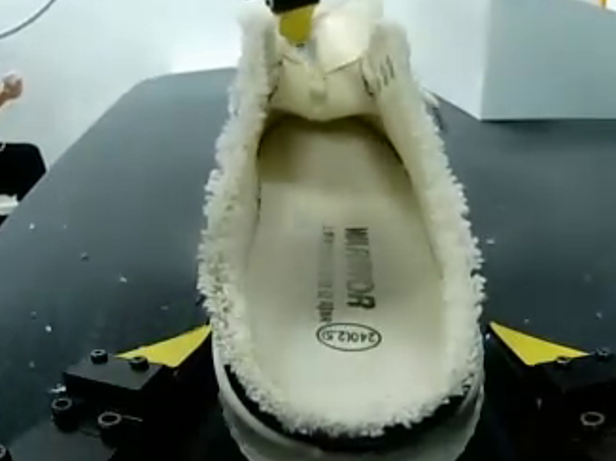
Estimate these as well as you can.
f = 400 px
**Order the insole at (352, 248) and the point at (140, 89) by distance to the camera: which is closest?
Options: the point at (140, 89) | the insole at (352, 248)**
the insole at (352, 248)

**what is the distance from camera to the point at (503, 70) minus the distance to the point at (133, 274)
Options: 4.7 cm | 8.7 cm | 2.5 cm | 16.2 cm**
16.2 cm

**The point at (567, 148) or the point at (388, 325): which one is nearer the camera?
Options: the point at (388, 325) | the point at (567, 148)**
the point at (388, 325)

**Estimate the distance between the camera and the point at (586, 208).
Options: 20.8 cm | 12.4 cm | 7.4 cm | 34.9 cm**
20.8 cm

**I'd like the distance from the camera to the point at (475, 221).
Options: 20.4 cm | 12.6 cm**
20.4 cm

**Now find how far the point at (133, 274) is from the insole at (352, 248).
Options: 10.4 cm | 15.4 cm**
10.4 cm

